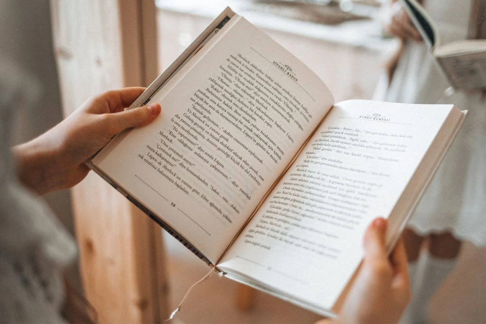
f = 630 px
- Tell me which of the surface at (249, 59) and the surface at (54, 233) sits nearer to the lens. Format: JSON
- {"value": "surface at (54, 233)"}
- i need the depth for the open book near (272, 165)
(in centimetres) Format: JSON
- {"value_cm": 51.9}
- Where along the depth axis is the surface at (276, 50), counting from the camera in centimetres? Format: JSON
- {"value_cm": 55.5}
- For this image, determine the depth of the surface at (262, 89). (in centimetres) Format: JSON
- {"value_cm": 53.2}
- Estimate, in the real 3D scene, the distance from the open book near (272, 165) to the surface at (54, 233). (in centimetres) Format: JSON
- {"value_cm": 22.0}
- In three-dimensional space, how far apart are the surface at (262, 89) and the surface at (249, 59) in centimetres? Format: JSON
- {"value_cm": 3.0}
